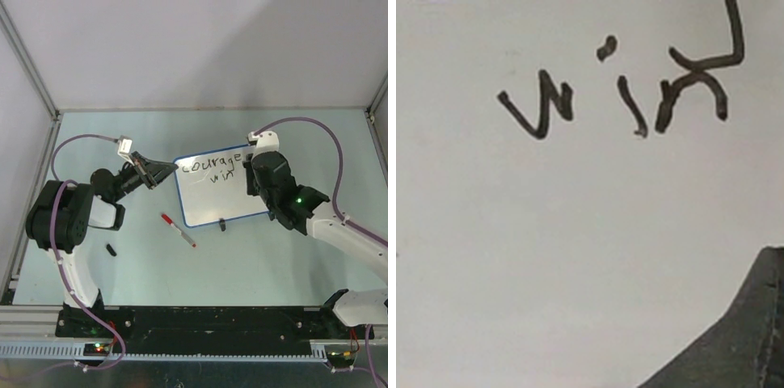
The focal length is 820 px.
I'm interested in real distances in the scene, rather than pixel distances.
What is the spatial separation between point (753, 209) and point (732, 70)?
48 mm

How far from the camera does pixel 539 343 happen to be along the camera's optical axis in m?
0.305

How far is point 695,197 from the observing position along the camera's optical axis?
24.9 cm

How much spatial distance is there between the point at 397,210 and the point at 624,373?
3.79 inches

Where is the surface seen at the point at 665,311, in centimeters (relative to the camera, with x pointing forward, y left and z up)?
(28.2, -2.6, -4.0)

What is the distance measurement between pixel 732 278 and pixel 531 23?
10.3 centimetres

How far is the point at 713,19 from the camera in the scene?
210 millimetres

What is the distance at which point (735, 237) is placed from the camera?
0.836 feet

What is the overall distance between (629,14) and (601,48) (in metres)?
0.014

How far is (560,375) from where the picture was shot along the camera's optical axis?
0.314 m

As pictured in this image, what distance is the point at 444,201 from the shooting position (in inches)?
10.75

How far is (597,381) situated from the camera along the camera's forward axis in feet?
1.022

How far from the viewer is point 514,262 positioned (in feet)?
0.929

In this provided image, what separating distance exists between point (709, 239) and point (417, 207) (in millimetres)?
90

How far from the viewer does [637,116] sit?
23.5 centimetres

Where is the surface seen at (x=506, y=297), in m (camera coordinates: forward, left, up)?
(0.295, 0.026, -0.035)

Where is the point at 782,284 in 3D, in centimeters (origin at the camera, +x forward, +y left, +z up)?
(11.8, -2.8, -1.4)

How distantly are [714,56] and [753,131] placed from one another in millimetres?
26
